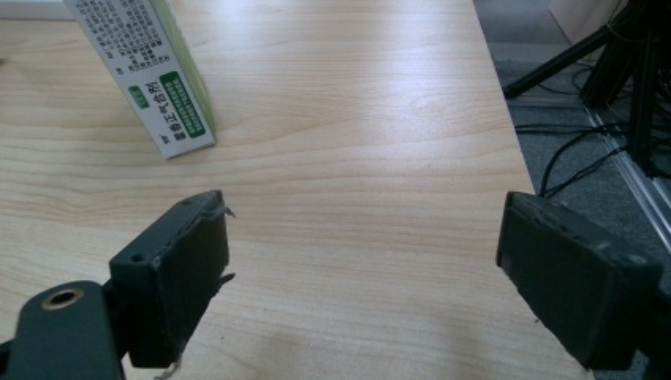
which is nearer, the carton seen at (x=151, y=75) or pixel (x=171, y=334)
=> pixel (x=171, y=334)
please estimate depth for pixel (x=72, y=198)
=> 16.6 centimetres
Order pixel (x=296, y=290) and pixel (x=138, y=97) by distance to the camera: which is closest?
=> pixel (x=296, y=290)
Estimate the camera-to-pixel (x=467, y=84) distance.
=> 21.3 centimetres
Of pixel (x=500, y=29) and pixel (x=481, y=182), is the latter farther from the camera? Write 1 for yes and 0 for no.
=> 0
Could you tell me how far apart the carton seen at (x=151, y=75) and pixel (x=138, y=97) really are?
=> 1.2 centimetres
